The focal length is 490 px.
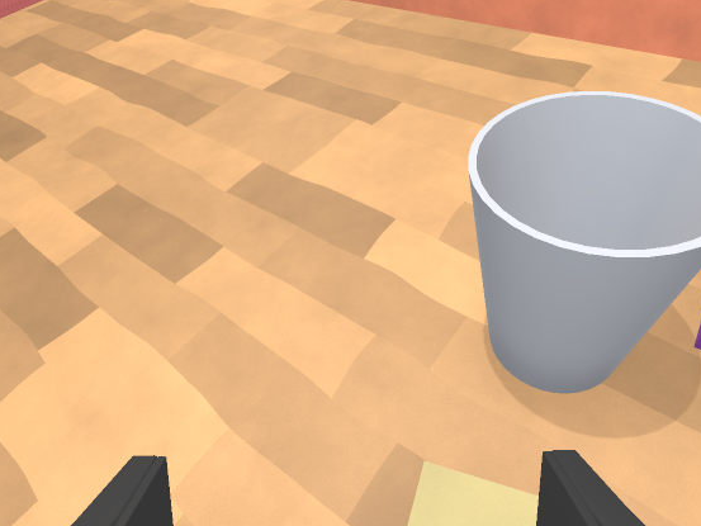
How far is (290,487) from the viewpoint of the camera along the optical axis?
0.741 ft

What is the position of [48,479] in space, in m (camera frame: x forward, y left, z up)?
(0.247, 0.149, -0.107)

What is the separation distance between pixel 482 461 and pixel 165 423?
15.9 centimetres

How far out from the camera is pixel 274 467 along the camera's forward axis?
233 millimetres

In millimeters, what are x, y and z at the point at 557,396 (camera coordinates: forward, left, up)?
(233, -99, -64)

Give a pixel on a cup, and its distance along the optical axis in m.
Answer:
(602,200), 0.222 m

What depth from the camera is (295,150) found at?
0.400 meters

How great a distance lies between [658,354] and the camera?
0.783 feet

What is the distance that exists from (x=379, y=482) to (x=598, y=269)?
136 mm

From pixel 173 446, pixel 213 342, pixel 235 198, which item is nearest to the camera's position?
pixel 173 446

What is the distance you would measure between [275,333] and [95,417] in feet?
0.339

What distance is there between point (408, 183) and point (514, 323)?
0.173m

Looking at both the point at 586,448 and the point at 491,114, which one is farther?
the point at 491,114

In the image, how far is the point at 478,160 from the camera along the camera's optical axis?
0.185 meters

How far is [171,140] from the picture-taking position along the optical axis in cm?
44.0

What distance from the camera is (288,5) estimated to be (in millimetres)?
610

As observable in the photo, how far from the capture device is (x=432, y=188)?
344mm
